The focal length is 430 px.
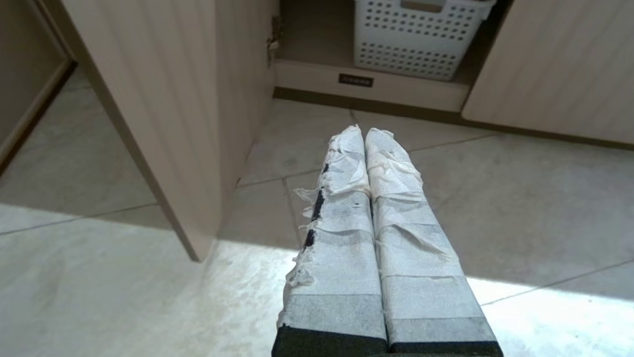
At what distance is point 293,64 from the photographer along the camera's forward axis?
86.0 centimetres

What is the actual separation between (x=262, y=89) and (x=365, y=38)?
0.23m

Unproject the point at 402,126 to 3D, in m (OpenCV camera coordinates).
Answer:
(0.187, -0.113, 0.928)

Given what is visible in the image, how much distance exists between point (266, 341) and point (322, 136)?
0.42 meters

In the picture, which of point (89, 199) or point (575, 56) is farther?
point (89, 199)

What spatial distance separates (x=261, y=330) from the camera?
68.9 cm

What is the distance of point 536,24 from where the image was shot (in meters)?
0.67

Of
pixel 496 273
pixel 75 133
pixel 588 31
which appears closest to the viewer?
pixel 588 31

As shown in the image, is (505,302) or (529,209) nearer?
(505,302)

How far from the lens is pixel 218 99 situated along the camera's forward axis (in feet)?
1.99

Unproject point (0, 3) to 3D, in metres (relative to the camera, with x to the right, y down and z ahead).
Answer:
(-0.568, -0.314, 0.763)

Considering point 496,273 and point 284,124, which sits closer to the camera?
point 496,273

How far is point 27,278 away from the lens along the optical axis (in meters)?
0.71

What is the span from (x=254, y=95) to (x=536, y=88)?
0.52 metres

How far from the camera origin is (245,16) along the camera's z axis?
632mm

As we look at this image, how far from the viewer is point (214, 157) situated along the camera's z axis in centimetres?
63.3

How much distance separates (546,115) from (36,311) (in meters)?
0.98

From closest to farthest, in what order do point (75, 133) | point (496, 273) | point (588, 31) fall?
point (588, 31) < point (496, 273) < point (75, 133)

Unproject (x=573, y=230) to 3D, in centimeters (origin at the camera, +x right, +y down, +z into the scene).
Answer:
(49.0, 10.0, 79.8)

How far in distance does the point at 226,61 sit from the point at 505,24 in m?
0.45

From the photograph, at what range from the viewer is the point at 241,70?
2.201ft

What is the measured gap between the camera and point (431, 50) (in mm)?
836

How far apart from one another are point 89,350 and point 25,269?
192mm
